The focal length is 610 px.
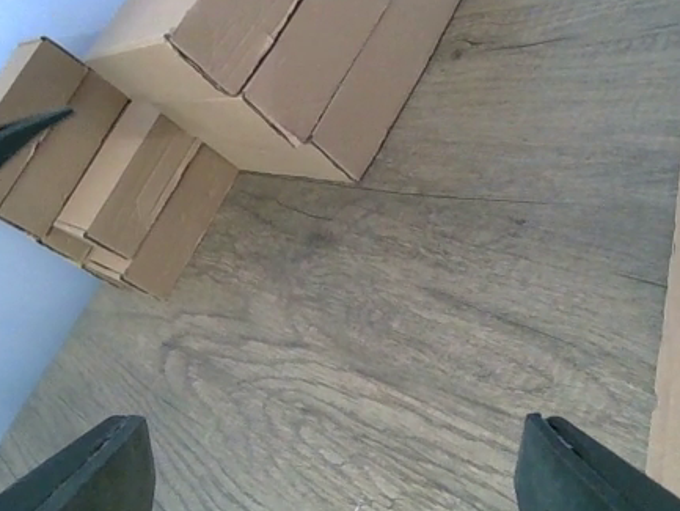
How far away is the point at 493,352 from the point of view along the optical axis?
1.154 ft

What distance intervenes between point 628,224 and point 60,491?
33.1 centimetres

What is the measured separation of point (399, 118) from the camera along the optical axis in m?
0.515

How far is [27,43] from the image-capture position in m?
0.622

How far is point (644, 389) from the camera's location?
0.957ft

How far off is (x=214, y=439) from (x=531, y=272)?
0.264 metres

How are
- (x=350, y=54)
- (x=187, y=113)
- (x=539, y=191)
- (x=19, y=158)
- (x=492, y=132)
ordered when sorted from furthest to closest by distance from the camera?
(x=19, y=158)
(x=187, y=113)
(x=350, y=54)
(x=492, y=132)
(x=539, y=191)

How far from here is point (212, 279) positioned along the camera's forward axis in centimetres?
57.5

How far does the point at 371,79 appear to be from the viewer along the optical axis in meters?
0.494

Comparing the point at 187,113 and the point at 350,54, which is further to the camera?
the point at 187,113

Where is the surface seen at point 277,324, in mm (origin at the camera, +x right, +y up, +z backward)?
(-50, -54, -484)

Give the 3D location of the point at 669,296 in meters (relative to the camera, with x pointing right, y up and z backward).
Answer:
(0.161, -0.020, -0.302)

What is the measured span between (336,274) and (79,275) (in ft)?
1.468

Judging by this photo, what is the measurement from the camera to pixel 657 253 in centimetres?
31.9

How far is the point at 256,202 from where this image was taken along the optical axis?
1.945ft

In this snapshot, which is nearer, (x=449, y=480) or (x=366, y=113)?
(x=449, y=480)

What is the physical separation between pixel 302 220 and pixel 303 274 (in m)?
0.058

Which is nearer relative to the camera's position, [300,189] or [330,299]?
[330,299]

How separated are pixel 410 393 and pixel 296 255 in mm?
179

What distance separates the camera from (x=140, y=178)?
580 mm

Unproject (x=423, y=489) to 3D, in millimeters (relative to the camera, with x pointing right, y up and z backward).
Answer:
(45, -127, -339)

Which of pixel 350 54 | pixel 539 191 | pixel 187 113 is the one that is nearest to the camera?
pixel 539 191

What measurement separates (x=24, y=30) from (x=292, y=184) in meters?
0.395
